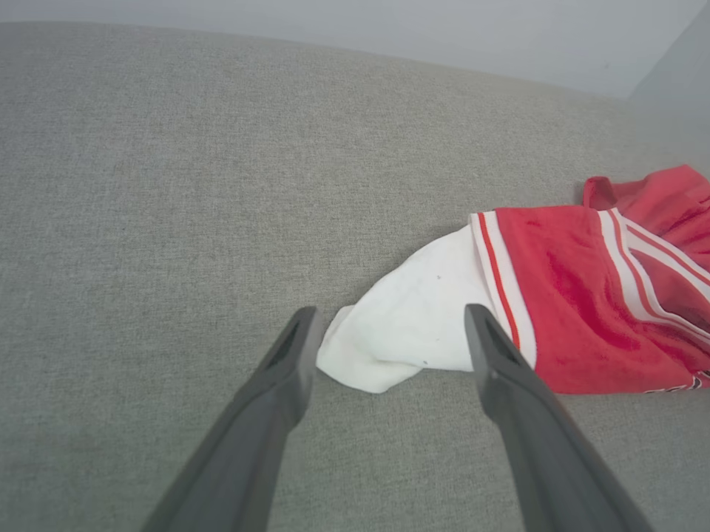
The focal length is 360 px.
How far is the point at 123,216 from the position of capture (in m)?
0.235

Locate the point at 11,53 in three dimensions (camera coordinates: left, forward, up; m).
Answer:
(0.288, 0.315, 0.178)

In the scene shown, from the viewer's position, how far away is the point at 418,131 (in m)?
0.306

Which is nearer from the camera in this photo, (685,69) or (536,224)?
(536,224)

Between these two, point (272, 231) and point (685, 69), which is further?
point (685, 69)

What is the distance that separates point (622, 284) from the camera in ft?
0.615

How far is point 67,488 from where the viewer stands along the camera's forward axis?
174 mm

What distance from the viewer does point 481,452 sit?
0.649 feet

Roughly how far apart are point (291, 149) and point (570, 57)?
1.915ft

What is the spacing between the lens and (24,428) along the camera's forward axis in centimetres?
18.1

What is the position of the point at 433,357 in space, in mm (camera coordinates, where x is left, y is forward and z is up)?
(-42, 192, -49)

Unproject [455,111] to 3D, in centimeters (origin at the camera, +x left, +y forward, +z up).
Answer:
(-9.4, 33.0, 14.7)

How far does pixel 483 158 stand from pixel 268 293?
20.8cm

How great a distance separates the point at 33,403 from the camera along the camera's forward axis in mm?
186

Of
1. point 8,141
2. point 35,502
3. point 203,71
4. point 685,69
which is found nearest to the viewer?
point 35,502

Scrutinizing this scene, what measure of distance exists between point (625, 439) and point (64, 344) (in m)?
0.323

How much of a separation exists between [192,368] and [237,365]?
0.022 metres

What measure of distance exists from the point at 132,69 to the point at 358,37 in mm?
324

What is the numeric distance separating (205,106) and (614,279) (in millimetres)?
311

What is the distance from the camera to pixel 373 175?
27.1 centimetres

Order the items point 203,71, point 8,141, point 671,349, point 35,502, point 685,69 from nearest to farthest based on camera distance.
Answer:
1. point 35,502
2. point 671,349
3. point 8,141
4. point 203,71
5. point 685,69

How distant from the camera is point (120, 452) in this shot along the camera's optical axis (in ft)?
0.593

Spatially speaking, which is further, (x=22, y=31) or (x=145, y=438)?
(x=22, y=31)
